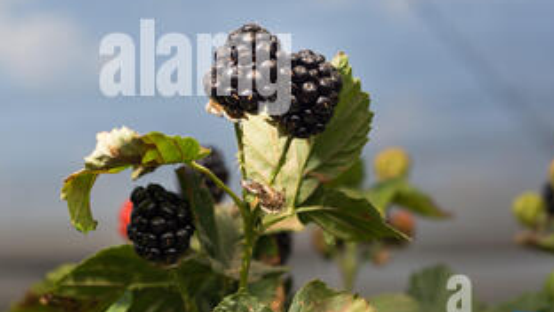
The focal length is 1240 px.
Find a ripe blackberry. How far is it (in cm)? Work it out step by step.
Location: (244, 71)
Edge pixels: (228, 114), (261, 27)
Apparent span = √((261 − 228)² + (114 − 27)²) = 93 px
Actual span ≈ 2.6 cm
Depth = focal length × actual span ÷ apparent span = 1240 × 2.6 ÷ 93 = 34.7 cm
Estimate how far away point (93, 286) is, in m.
0.39
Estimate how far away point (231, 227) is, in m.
0.39
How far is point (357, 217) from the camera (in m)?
0.36
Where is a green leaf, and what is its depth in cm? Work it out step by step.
Location: (313, 149)
Edge pixels: (253, 179), (370, 101)
Apparent span = √((370 − 253)² + (179 − 101)²) = 141 px
Actual span ≈ 4.2 cm
Depth = focal length × actual span ÷ apparent span = 1240 × 4.2 ÷ 141 = 36.9 cm
